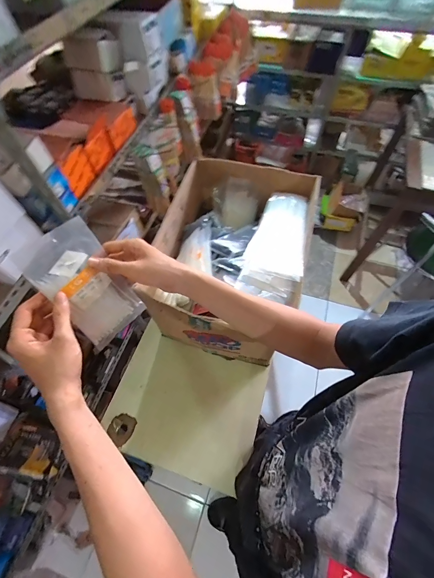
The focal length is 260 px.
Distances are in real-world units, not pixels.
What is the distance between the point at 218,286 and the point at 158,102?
2.545 feet

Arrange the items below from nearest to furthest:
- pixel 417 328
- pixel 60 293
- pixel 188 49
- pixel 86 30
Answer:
1. pixel 417 328
2. pixel 60 293
3. pixel 86 30
4. pixel 188 49

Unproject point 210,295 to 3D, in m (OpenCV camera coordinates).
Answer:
(-0.010, 0.010, 0.391)

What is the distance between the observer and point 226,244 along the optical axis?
63.4cm

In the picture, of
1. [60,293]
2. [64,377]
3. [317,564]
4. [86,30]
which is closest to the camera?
[317,564]

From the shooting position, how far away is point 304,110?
69.03 inches

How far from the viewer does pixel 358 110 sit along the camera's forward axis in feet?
5.508

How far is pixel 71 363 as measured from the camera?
0.308m

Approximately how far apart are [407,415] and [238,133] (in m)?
2.045

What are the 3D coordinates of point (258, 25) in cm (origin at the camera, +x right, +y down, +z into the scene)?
(23.4, -150.2, 149.4)

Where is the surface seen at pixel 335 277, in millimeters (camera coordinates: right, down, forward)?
(795, -76, 1756)

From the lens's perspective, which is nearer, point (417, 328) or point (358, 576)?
point (358, 576)

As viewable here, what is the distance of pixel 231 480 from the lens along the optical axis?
617 mm

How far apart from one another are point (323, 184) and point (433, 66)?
775 millimetres

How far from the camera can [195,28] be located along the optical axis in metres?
1.148

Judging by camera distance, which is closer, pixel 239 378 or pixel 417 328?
pixel 417 328

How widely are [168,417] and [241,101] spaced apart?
8.063 feet

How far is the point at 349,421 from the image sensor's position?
0.965 ft

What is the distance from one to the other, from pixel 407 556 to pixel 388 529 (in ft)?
0.067

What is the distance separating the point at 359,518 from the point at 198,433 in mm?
519

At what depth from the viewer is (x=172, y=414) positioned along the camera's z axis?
672mm

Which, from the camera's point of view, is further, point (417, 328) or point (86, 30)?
point (86, 30)

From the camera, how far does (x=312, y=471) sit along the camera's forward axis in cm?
30.5
